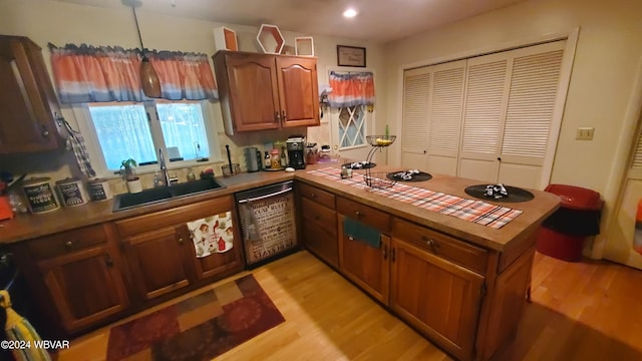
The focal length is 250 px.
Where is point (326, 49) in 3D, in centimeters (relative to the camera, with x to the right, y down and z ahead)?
(7, -161, 306)

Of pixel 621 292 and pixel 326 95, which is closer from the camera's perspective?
pixel 621 292

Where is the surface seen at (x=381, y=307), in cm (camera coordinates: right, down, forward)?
(44, 93, 182)

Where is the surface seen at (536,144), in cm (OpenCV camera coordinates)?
(215, -36, 248)

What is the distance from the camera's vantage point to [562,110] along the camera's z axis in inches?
88.4

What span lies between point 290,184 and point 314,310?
43.2 inches

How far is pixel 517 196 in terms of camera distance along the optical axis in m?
1.48

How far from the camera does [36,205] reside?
1704 mm

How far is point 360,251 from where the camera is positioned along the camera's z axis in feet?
6.08

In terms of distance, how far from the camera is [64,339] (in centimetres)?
166

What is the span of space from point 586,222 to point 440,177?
1.35 metres

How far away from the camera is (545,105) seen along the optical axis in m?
2.37

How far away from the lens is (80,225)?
5.13 ft

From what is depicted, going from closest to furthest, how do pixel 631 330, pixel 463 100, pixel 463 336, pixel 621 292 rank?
1. pixel 463 336
2. pixel 631 330
3. pixel 621 292
4. pixel 463 100

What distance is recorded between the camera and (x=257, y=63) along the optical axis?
228 cm

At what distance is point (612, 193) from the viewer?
2078mm

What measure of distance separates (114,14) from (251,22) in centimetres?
106

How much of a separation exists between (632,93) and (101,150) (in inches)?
165

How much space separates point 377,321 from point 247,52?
241 centimetres

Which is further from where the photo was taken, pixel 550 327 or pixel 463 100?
pixel 463 100

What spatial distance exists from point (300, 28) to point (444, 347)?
3.01m

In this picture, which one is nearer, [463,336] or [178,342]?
[463,336]

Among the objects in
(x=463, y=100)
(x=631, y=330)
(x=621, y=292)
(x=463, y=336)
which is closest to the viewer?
(x=463, y=336)
